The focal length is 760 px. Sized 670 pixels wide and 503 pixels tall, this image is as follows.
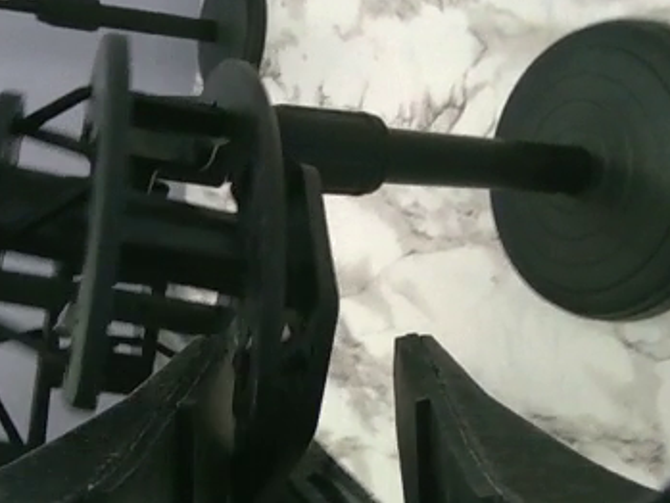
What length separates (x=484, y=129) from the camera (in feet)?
1.126

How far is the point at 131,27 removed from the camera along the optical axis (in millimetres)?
556

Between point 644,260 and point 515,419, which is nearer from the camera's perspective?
point 515,419

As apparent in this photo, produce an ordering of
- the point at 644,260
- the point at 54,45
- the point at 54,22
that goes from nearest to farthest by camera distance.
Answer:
the point at 644,260 → the point at 54,22 → the point at 54,45

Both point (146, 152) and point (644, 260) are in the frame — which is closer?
point (146, 152)

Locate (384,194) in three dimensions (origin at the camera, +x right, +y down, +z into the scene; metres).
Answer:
(0.028, -0.031, 0.416)

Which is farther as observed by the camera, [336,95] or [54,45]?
[54,45]

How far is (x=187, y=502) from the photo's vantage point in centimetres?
10.0

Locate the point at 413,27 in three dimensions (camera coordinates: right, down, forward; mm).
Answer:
(41, -116, 391)

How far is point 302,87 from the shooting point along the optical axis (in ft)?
1.644

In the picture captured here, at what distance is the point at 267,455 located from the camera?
13.6 cm

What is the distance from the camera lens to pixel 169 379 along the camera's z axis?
11.5 centimetres

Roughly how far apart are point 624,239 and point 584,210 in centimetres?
2.0

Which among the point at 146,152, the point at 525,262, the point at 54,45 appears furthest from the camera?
the point at 54,45

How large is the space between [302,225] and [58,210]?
0.050 meters

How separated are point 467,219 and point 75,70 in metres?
0.467

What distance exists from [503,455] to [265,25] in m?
0.508

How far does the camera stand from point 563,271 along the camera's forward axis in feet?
0.925

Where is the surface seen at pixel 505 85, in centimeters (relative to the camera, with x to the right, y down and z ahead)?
(7.5, -7.3, 33.0)

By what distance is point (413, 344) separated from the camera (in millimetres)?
133

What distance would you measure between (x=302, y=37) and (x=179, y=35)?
0.124 metres

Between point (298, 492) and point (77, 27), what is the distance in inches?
14.11

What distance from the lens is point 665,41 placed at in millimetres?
247
